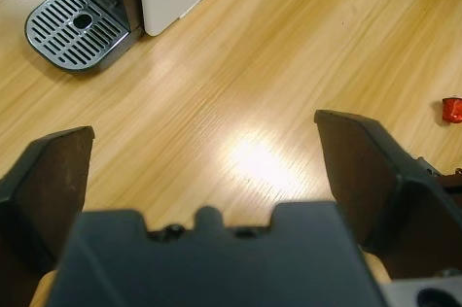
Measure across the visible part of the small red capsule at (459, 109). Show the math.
Actual span ≈ 3.0 cm
Opposite edges: (459, 97), (459, 122)
Span in pixels = 122 - 97 = 25 px
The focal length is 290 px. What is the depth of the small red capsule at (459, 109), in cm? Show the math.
Distance = focal length * actual span / span in pixels = 290 * 3.0 / 25 = 34.8 cm
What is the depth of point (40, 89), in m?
0.295
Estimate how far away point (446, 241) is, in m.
0.066
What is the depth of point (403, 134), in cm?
34.5
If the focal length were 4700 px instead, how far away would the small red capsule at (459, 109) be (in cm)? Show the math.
Distance = focal length * actual span / span in pixels = 4700 * 3.0 / 25 = 564.0 cm
